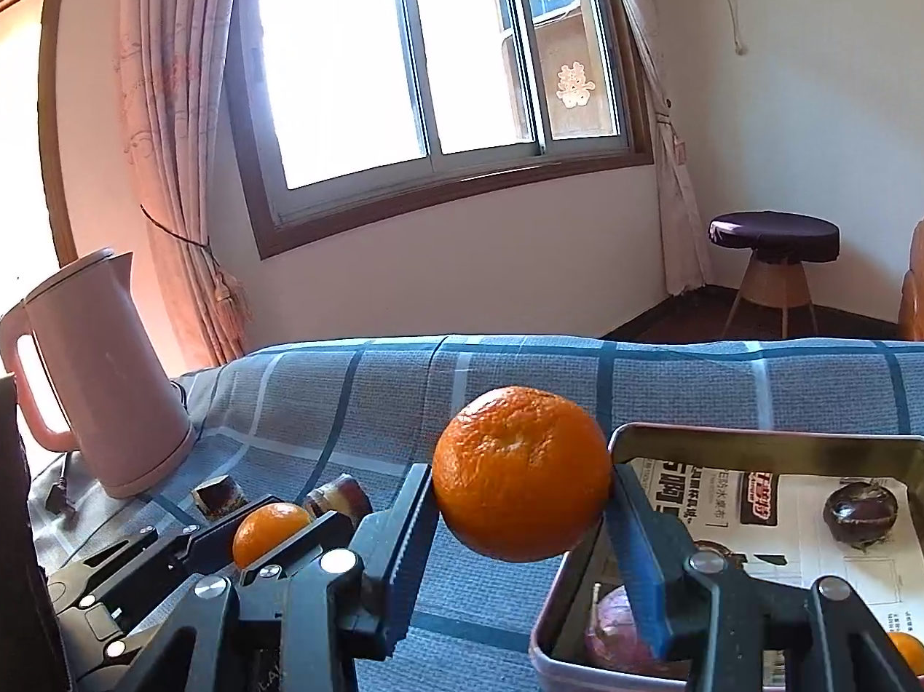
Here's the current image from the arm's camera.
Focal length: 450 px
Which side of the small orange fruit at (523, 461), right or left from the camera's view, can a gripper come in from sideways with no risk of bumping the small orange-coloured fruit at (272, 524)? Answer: Right.
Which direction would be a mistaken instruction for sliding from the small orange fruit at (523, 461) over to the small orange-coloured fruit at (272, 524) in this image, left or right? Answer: Right.
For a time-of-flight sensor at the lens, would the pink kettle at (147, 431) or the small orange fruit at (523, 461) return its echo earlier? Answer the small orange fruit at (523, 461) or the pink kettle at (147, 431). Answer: The small orange fruit.
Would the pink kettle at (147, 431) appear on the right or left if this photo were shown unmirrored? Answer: Left.
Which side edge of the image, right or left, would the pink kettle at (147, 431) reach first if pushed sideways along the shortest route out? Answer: Left.
